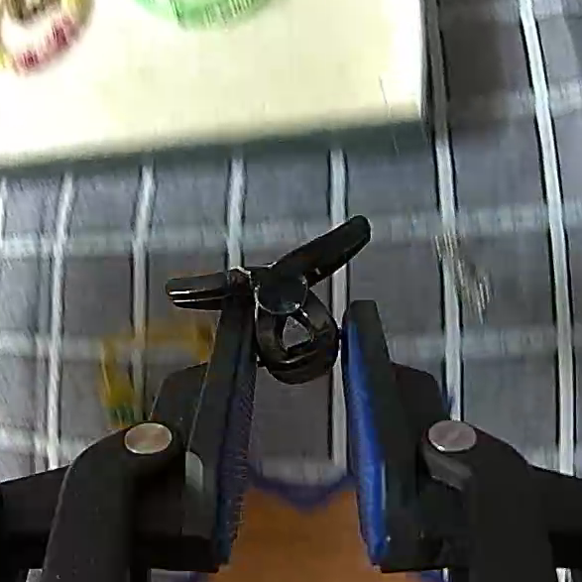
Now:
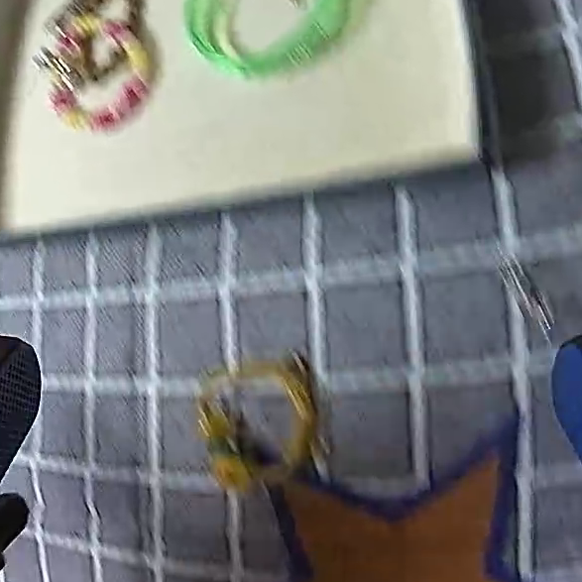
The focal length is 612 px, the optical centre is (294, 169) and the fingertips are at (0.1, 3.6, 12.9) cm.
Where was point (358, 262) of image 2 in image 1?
[284, 224]
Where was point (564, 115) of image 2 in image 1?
[515, 90]
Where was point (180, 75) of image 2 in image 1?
[112, 18]
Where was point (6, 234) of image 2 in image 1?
out of view
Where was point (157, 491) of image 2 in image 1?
[53, 460]
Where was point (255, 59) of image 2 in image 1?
[190, 6]
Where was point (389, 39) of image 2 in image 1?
out of view
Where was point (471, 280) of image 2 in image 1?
[405, 252]
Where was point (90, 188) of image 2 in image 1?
[6, 129]
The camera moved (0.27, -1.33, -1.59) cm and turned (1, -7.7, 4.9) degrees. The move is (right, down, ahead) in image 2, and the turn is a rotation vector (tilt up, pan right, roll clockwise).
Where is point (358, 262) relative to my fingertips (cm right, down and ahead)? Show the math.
In image 1: (284, 224)
Lens distortion: small
Without the rotation = (284, 224) rotated by (-1, 7.7, -4.9) degrees = (372, 232)
Shift in y = 232 - 262 = -30 px
Pixels from centre = 232 - 169 = 63 px
Depth = (focal length * move down - pixels from centre * move ahead) / shift = (612 * (-1.33) - 63 * (-1.59)) / (-30) = (-813.96 - (-100.17)) / (-30) = -713.79 / (-30) = 23.8 cm
Right of the camera = (x - centre x) * depth / focal length = (358 - 294) * 23.8 / 612 = 2.5 cm
Down from the camera = (y - centre y) * depth / focal length = (262 - 169) * 23.8 / 612 = 3.6 cm
Offset = (right, down, depth) - fingertips = (2.5, 3.6, 23.8) - (0.1, 3.6, 12.9) = (2.4, 0.0, 10.9) cm
Between the fingers? no
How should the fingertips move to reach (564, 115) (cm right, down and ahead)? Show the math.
In image 1: (515, 90)
Lens distortion: large, but it mostly cancels out here
Without the rotation = (515, 90) rotated by (-1, 7.7, -4.9) degrees = (605, 73)
Shift in y = 73 - 115 = -42 px
Pixels from centre = 73 - 169 = -96 px
Depth = (focal length * move down - pixels from centre * move ahead) / shift = (612 * (-1.33) - (-96) * (-1.59)) / (-42) = (-813.96 - 152.64) / (-42) = -966.6 / (-42) = 23.0 cm
Right of the camera ≈ 11.0 cm
Down from the camera ≈ -2.2 cm
Offset = (right, down, depth) - fingertips = (11.0, -2.2, 23.0) - (0.1, 3.6, 12.9) = (10.9, -5.8, 10.1) cm
Between the fingers? no
